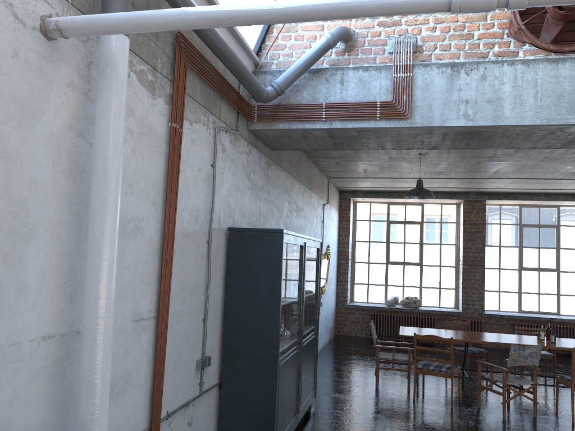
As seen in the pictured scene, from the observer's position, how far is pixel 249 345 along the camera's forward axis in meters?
4.77

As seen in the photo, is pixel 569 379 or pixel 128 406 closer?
pixel 128 406

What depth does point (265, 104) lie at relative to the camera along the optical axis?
549 centimetres

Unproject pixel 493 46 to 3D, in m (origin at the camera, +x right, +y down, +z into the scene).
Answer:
(2.12, -1.74, 5.12)

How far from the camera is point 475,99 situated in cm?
502

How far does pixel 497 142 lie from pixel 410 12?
4.03 meters

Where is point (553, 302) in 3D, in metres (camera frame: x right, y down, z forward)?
(6.92, 2.27, 12.94)

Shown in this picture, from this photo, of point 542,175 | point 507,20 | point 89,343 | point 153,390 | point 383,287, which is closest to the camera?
point 89,343

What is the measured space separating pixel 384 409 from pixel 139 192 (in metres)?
5.04

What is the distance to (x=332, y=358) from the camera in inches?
399

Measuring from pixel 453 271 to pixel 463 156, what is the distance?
5773 mm

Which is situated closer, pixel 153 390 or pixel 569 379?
pixel 153 390

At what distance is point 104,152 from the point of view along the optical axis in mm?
2544

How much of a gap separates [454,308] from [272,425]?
32.7 feet

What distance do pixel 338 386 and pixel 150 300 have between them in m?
5.26

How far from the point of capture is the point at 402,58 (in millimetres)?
5326

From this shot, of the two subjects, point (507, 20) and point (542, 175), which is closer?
point (507, 20)

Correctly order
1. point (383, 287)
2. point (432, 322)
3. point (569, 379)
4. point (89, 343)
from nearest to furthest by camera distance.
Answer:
point (89, 343)
point (569, 379)
point (432, 322)
point (383, 287)

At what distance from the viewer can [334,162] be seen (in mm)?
9660

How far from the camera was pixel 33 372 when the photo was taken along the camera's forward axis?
241 centimetres

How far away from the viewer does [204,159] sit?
173 inches

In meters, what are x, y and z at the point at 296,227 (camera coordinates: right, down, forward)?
(0.15, 0.20, 8.25)

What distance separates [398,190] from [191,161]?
9689 millimetres
